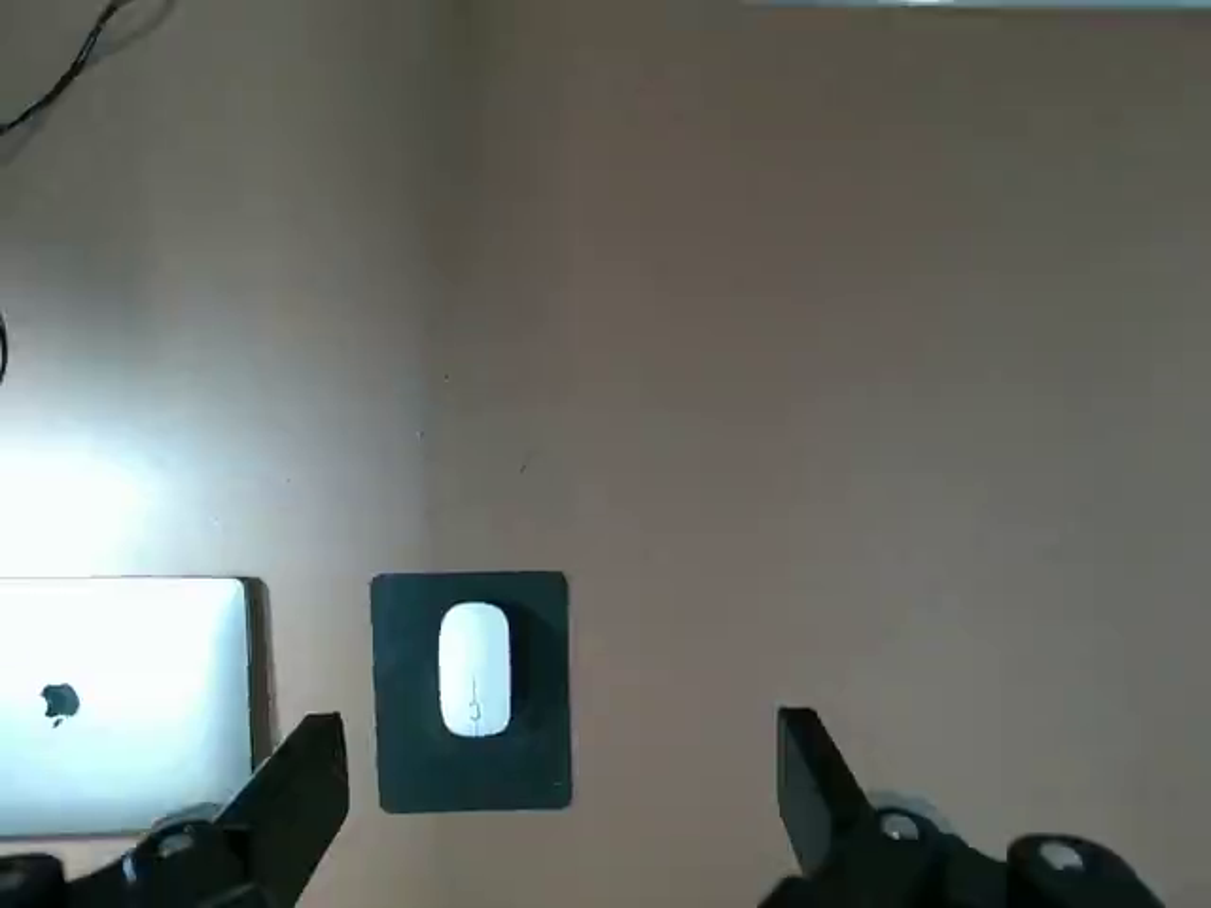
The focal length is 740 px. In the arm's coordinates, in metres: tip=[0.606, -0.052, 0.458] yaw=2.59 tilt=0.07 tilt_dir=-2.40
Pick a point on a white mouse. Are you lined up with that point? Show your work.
White mouse: at (473, 642)
Where the gripper would land: (589, 496)
Error right in the image ≈ -0.094 m
Error up in the image ≈ -0.113 m
Image right, in the arm's axes = (cos(yaw), sin(yaw)) = (cos(2.59), sin(2.59)) = (-0.852, 0.524)
Image up, in the arm's axes = (-sin(yaw), cos(yaw)) = (-0.524, -0.852)
Move = error right * image right + error up * image up = -0.094 * (-0.852, 0.524) + (-0.113) * (-0.524, -0.852) = (0.139, 0.047) m
Target = tip + move = (0.606, -0.052) + (0.139, 0.047) = (0.745, -0.005) m
Distance to move = sqrt(0.139^2 + 0.047^2) = 0.147 m
Lined up (within 0.02 m)? 0.147 >= 0.02, so no
